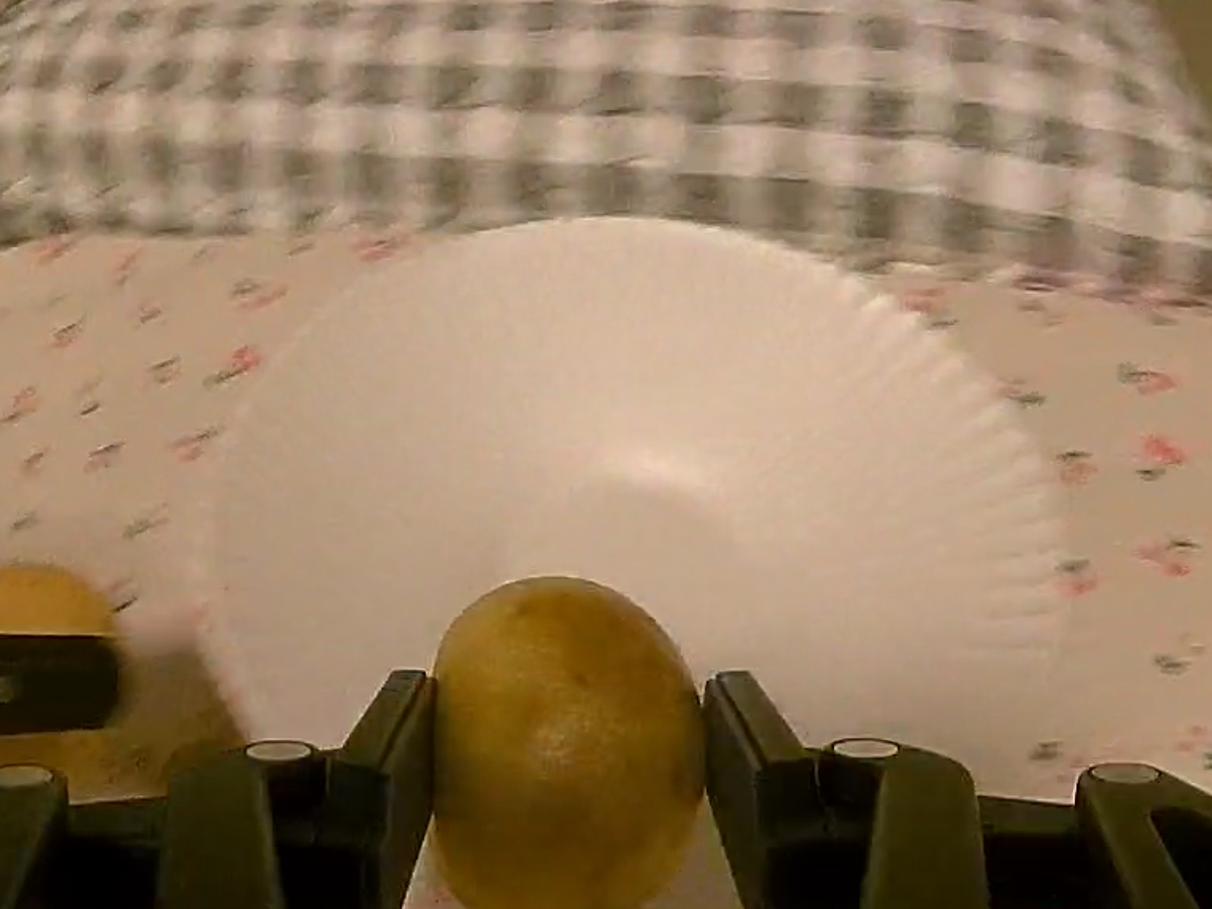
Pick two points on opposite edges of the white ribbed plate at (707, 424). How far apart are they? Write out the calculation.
Actual size ≈ 21.8 cm
Opposite edges: (209, 464), (1057, 518)
Size in the image = √((1057 - 209)² + (518 - 464)²) = 850 px
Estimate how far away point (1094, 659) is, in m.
0.288
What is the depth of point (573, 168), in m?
0.413
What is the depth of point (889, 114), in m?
0.387
